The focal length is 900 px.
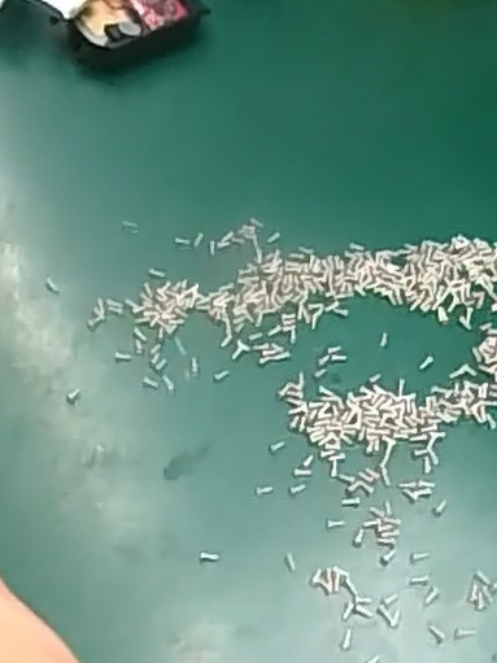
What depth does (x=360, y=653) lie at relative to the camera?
20.3 centimetres

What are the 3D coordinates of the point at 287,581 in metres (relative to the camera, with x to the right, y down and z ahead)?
(0.009, 0.061, 0.212)

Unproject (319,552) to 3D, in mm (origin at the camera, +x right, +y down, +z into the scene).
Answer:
(18, 54, 216)

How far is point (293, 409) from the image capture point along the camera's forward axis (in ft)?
0.78

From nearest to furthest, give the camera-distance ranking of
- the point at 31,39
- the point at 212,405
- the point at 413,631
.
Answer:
the point at 413,631 < the point at 212,405 < the point at 31,39

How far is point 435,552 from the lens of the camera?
0.22m

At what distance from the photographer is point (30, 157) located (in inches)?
13.43

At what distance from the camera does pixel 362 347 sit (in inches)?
9.78

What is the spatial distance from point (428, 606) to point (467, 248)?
0.357ft

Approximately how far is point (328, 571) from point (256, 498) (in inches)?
1.03

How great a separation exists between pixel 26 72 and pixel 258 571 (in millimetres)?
195

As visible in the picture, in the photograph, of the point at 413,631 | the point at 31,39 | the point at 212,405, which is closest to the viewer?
the point at 413,631

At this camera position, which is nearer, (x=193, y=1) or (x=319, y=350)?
(x=319, y=350)

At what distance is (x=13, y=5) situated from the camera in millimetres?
305

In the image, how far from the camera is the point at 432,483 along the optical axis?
22.7cm

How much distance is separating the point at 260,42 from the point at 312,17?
22 mm

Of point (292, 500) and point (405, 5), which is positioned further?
point (405, 5)

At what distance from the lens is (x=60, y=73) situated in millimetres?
311

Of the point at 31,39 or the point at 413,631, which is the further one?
the point at 31,39

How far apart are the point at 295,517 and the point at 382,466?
1.05 inches

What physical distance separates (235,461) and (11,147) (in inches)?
6.86

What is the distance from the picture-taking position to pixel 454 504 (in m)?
0.22

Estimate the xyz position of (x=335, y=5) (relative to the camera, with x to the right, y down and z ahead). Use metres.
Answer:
(0.031, -0.116, 0.331)
